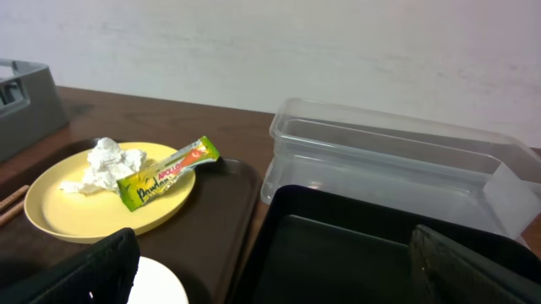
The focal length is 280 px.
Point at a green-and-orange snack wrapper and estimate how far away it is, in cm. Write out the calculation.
Position in the image: (145, 185)
Edge pixels: (120, 198), (216, 149)
Size in the image = √((216 − 120)² + (198 − 149)²) = 108 px
Actual size ≈ 13.2 cm
Distance from the camera = focal length × actual size / size in the image = 280 × 13.2 / 108 = 34.2 cm
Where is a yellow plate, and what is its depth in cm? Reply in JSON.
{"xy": [79, 218], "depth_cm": 30.5}
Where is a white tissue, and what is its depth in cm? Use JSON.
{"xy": [115, 163], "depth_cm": 34.3}
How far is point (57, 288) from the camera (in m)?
0.062
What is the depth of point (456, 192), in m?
0.413
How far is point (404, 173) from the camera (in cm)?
41.1
